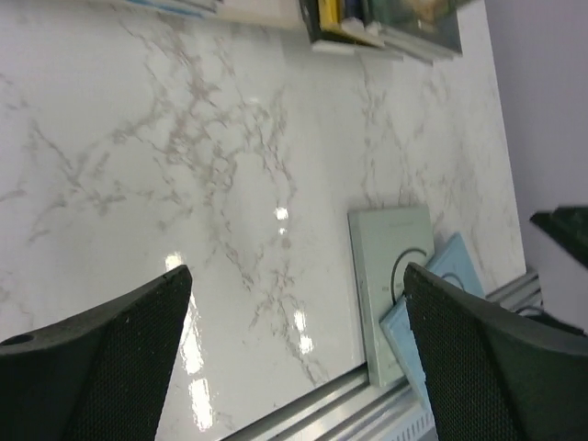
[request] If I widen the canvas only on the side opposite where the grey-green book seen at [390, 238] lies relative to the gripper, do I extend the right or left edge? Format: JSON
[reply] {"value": "left"}
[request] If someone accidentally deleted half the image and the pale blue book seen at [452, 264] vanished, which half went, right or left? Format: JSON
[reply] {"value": "right"}
